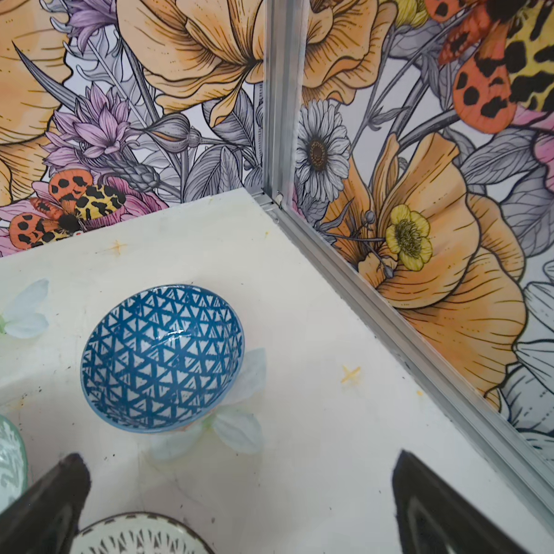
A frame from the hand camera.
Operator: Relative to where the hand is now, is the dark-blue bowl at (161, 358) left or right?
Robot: Left.
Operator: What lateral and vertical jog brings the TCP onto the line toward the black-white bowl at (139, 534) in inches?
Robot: Left: 2.1 in, down: 3.6 in.
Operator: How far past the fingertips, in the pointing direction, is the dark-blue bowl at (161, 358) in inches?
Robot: Approx. 6.1 in.
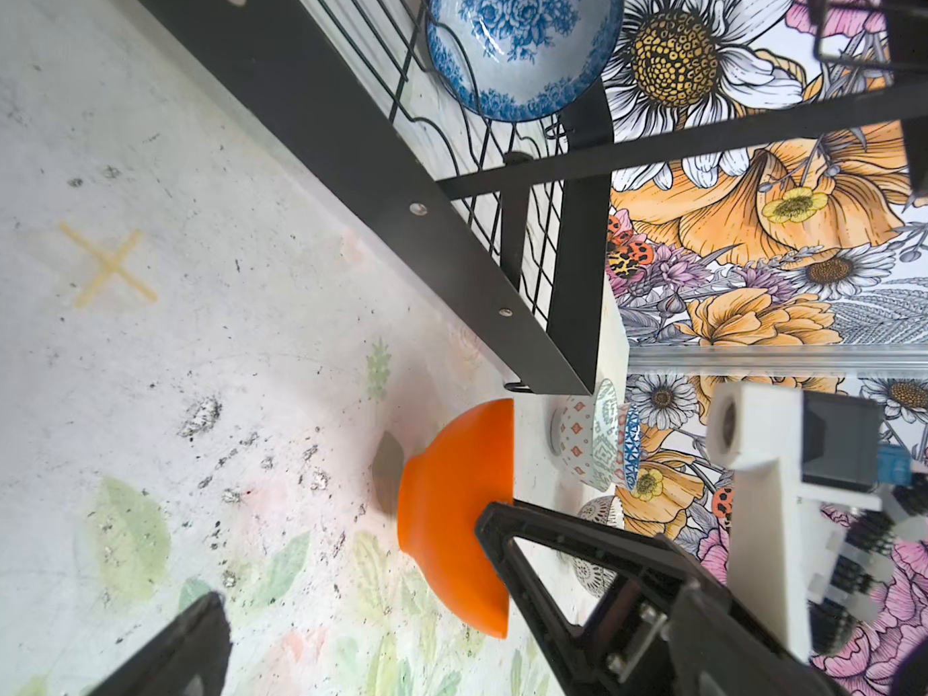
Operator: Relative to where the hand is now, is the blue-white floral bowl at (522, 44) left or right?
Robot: Right.
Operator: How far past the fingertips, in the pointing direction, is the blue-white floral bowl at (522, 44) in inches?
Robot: Approx. 12.7 in.
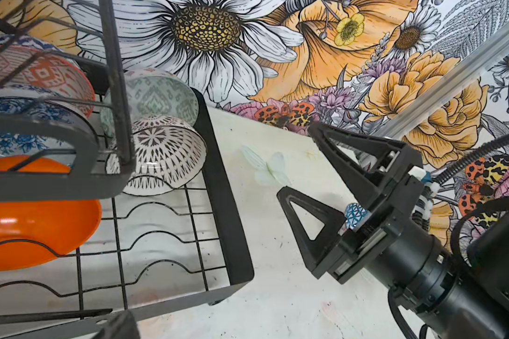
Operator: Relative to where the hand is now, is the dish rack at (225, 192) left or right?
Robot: Left.
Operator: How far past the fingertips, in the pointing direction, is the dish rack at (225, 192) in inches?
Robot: Approx. 11.5 in.
